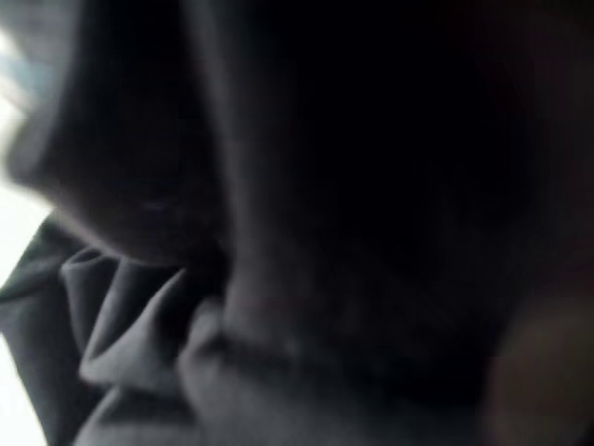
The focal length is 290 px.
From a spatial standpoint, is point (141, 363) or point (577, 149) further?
point (141, 363)

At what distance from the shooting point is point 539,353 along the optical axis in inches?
2.03

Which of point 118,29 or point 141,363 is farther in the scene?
point 141,363

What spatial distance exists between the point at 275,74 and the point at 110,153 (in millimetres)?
32

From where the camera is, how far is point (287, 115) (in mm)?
54

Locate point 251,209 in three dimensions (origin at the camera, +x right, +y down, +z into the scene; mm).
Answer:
(-6, -6, 61)

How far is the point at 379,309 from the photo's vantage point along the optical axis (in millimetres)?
56

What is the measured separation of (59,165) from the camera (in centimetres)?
5.6

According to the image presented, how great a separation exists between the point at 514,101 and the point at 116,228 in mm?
80

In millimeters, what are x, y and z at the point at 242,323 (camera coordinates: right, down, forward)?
(-8, 18, 61)

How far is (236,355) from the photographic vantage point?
0.061 meters

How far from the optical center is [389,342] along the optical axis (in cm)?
5.5

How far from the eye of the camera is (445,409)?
50 millimetres

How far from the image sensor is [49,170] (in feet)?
0.185

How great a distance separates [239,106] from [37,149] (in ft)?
0.118

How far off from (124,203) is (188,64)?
30mm

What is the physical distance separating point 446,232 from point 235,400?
5.4cm

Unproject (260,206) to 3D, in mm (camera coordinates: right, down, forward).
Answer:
(-5, -6, 61)

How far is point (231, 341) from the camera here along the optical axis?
0.062 m
